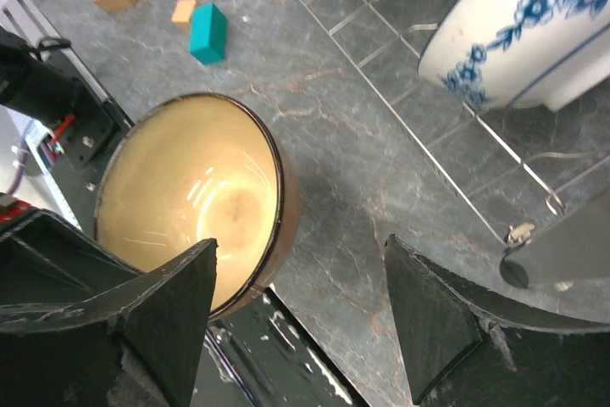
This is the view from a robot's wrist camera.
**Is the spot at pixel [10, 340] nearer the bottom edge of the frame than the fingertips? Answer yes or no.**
yes

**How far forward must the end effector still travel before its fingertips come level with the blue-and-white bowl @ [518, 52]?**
5.3 centimetres

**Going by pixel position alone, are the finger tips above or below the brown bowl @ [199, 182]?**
below

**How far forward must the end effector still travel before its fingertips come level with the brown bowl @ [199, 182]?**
8.5 centimetres

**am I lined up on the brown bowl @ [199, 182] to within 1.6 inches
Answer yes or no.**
no

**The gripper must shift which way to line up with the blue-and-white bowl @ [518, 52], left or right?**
right

